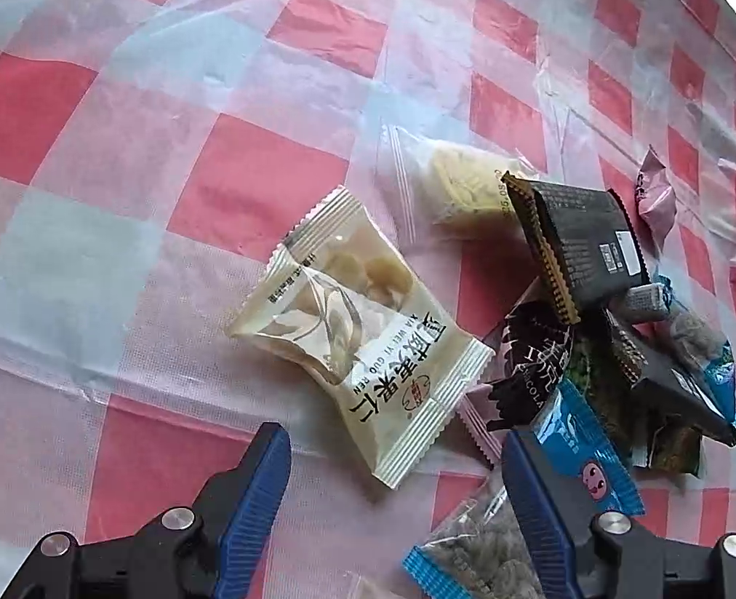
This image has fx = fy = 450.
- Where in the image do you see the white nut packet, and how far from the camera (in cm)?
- <358, 337>, 13.5 cm
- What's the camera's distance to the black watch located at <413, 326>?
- I don't see a black watch.
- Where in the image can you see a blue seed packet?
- <591, 468>
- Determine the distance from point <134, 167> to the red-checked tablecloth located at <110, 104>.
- About 3.3 cm.
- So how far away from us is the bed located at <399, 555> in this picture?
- There isn't a bed in this view.
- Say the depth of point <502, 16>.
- About 27.8 cm.
